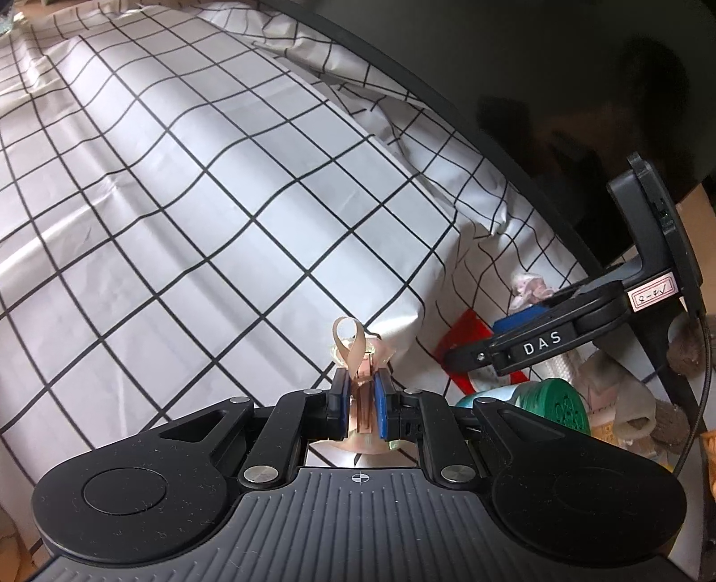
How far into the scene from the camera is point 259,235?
180 millimetres

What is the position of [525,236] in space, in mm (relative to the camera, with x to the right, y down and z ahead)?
(186, -69, 340)

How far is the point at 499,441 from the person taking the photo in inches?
2.67

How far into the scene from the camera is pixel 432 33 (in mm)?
230

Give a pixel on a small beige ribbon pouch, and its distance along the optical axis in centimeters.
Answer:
(353, 354), 13.6 centimeters

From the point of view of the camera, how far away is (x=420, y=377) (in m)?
0.22

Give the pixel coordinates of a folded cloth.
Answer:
[613,384]

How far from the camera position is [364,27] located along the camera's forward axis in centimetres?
24.4

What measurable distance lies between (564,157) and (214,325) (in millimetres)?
315

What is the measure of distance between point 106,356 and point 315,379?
4.21 inches

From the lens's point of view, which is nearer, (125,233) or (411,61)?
(125,233)

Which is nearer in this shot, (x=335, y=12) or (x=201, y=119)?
(x=201, y=119)

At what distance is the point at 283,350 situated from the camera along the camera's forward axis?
0.545 ft

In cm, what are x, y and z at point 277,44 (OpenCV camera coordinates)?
(-9.0, -27.3, 27.7)

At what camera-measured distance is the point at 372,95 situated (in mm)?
320

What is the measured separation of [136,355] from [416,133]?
34.4 centimetres

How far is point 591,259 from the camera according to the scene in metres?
0.28

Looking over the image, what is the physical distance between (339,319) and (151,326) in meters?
0.10

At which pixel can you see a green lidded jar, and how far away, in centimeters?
(555, 404), 15.9 centimeters

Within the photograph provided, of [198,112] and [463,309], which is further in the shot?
[463,309]

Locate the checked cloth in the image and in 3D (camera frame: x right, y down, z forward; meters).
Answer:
(201, 201), at (-0.093, -0.056, 0.174)
